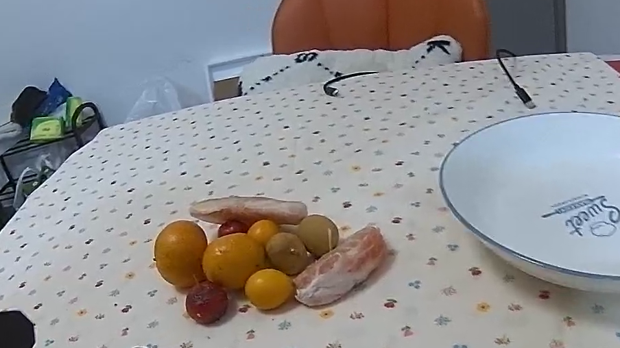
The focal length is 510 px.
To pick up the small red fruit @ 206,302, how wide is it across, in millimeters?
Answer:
Maybe 25mm.
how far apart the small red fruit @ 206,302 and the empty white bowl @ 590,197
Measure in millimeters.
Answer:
Looks like 271mm.
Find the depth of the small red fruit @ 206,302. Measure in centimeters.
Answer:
The depth is 30.0cm.
